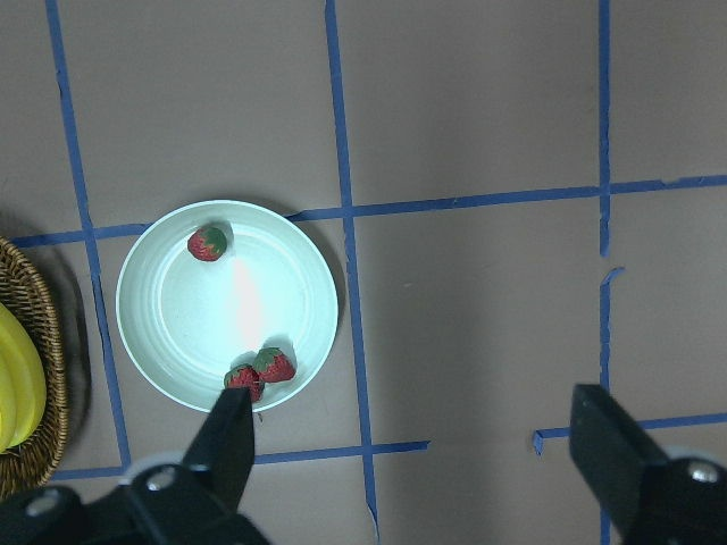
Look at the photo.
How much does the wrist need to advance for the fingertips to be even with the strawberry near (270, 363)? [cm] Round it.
30 centimeters
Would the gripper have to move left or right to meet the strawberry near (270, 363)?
left
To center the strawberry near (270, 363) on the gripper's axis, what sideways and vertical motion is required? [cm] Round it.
11 centimeters to the left / 11 centimeters down
